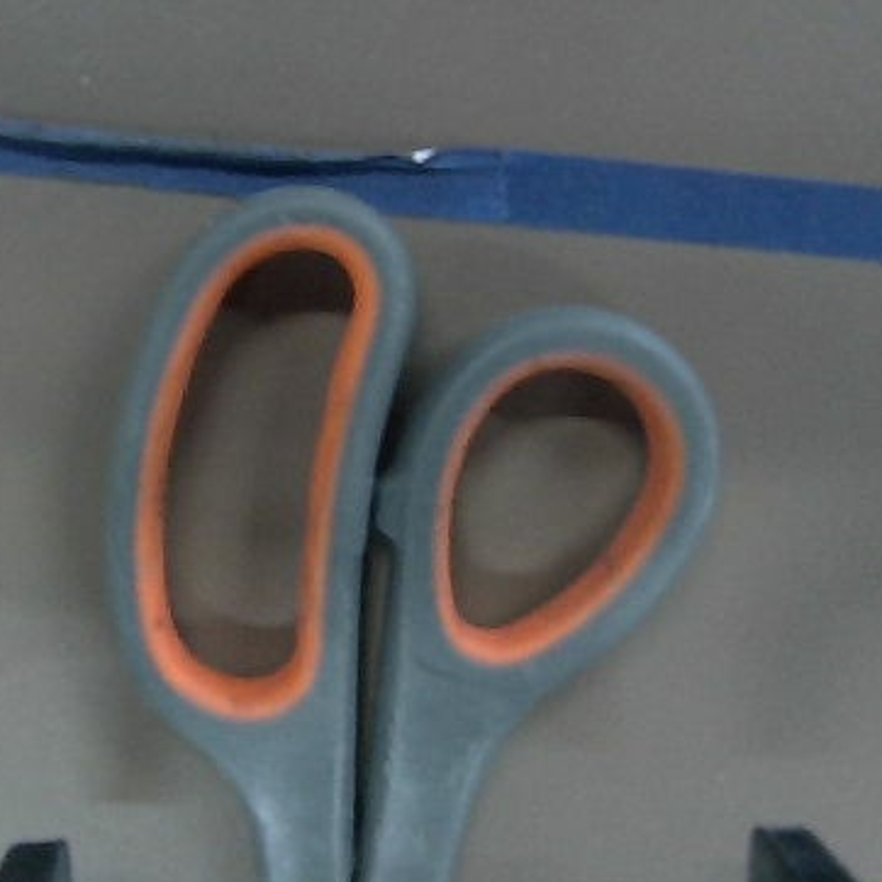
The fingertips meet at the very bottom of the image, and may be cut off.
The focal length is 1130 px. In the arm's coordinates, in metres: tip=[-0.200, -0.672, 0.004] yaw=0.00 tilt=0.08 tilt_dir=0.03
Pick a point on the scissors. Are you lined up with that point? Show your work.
Scissors: at (354, 863)
Spot straight below the gripper: (401, 854)
Error right in the image ≈ -0.007 m
Error up in the image ≈ -0.002 m
Image right, in the arm's axes = (cos(yaw), sin(yaw)) = (cos(0.00), sin(0.00)) = (1.000, 0.000)
Image up, in the arm's axes = (-sin(yaw), cos(yaw)) = (0.000, 1.000)
Move = error right × image right + error up × image up = -0.007 × (1.000, 0.000) + (-0.002) × (0.000, 1.000) = (-0.007, -0.002) m
New position = tip + move = (-0.200, -0.672) + (-0.007, -0.002) = (-0.207, -0.674) m
Distance to move = √((-0.007)² + (-0.002)²) = 0.007 m
Lined up (within 0.02 m)? 0.007 < 0.02, so yes
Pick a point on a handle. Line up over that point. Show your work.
Handle: at (278, 729)
Spot straight below the gripper: (401, 854)
Error right in the image ≈ -0.018 m
Error up in the image ≈ 0.020 m
Image right, in the arm's axes = (cos(yaw), sin(yaw)) = (cos(0.00), sin(0.00)) = (1.000, 0.000)
Image up, in the arm's axes = (-sin(yaw), cos(yaw)) = (0.000, 1.000)
Move = error right × image right + error up × image up = -0.018 × (1.000, 0.000) + 0.020 × (0.000, 1.000) = (-0.018, 0.020) m
New position = tip + move = (-0.200, -0.672) + (-0.018, 0.020) = (-0.218, -0.652) m
Distance to move = √((-0.018)² + 0.020²) = 0.027 m
Already lined up (within 0.02 m)? 0.027 ≥ 0.02, so no
